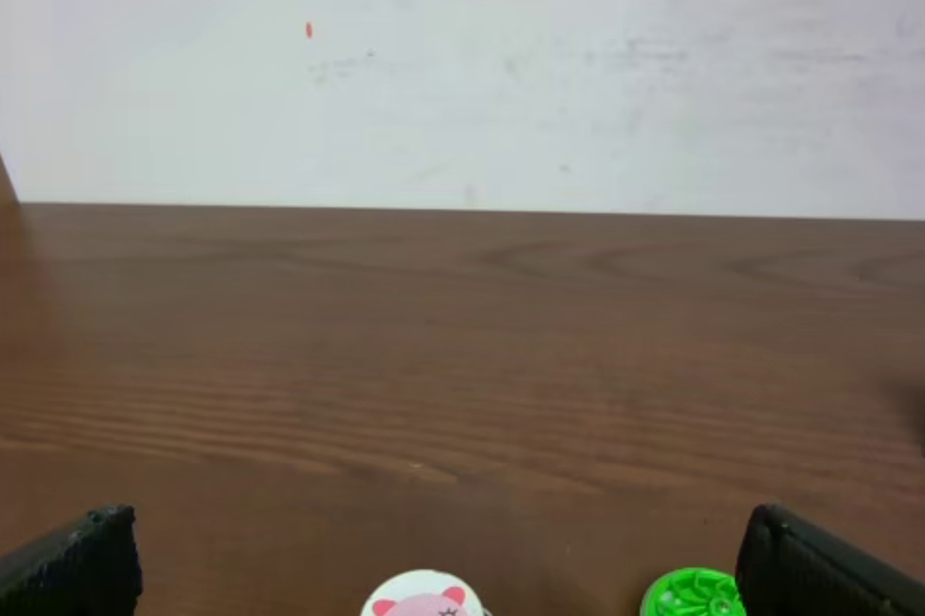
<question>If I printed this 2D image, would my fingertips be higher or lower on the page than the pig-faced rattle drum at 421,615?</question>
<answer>Higher.</answer>
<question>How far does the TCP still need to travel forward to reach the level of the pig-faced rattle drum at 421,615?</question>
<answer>Around 10.1 centimetres.</answer>
